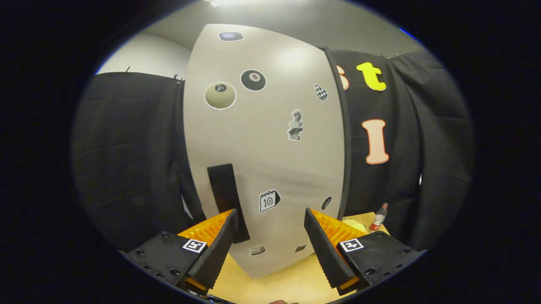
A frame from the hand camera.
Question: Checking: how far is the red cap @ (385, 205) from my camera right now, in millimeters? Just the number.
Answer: 472

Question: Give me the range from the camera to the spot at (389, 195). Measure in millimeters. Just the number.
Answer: 655

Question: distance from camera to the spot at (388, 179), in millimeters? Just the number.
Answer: 657

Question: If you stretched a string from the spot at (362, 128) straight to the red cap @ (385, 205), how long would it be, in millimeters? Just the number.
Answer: 514

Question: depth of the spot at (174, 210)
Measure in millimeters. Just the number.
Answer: 739

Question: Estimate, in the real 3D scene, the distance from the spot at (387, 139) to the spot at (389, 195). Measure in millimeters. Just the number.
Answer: 430

